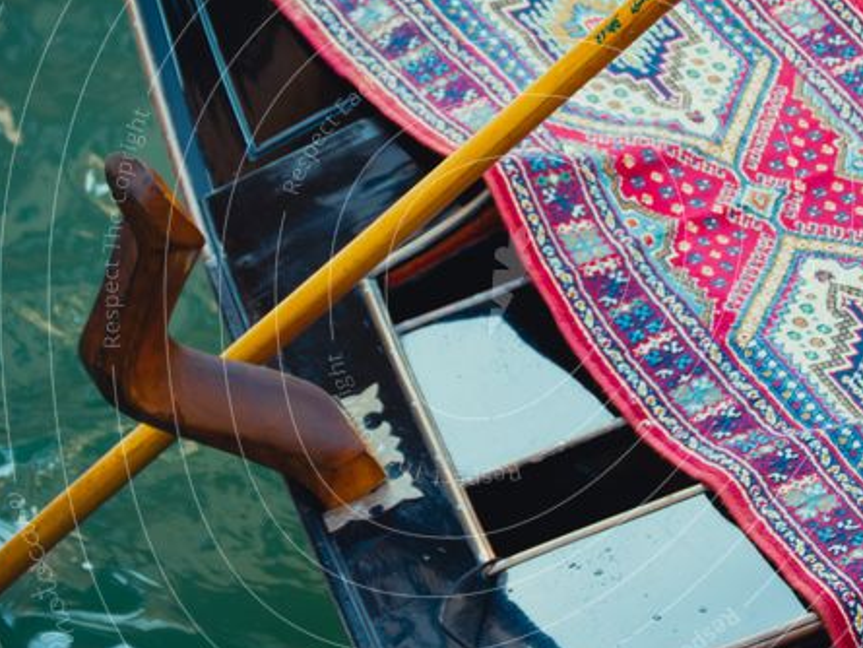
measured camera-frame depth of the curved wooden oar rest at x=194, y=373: 298.6 cm
